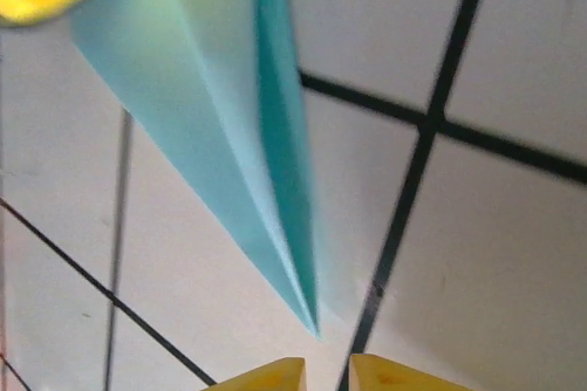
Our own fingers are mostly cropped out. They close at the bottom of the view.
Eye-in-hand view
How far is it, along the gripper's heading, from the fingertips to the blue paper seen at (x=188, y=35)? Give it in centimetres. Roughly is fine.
Roughly 7 cm.
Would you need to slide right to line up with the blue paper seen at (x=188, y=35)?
No.
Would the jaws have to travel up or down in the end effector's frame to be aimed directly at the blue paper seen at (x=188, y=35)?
Up.
